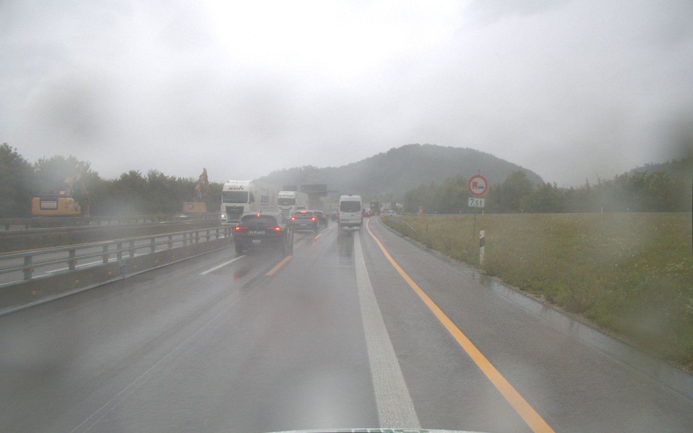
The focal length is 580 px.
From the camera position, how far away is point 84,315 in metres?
10.7

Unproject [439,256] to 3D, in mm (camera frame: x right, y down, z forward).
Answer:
(3089, 1470, 20617)

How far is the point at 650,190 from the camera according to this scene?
73130 millimetres

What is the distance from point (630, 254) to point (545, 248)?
4990mm

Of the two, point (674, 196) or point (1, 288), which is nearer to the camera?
point (1, 288)

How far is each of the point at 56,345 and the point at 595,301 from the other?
891 centimetres

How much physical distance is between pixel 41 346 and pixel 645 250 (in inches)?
797

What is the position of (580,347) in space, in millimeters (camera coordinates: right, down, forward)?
(2715, 1521, 6924)

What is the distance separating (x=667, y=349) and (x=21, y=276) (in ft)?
30.5

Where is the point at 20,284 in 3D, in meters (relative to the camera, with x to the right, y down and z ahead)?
(-5.23, 1.07, 9.21)

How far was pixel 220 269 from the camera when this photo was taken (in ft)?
50.6

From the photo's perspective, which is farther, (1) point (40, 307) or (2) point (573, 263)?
(2) point (573, 263)

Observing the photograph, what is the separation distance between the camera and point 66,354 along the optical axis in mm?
9451

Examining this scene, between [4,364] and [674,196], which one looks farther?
[674,196]

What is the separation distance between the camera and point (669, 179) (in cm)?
7164

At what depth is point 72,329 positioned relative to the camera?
10513 millimetres

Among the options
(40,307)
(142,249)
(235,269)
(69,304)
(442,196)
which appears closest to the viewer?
(40,307)

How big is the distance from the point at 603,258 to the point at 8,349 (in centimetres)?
1778

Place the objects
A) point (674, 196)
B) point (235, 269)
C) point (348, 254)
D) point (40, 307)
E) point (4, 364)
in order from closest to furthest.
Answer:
point (4, 364) < point (40, 307) < point (235, 269) < point (348, 254) < point (674, 196)

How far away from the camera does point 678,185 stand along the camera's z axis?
70.8m

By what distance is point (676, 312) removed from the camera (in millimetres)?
8974

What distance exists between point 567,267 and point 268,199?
9854 millimetres

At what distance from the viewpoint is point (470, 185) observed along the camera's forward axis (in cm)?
2042
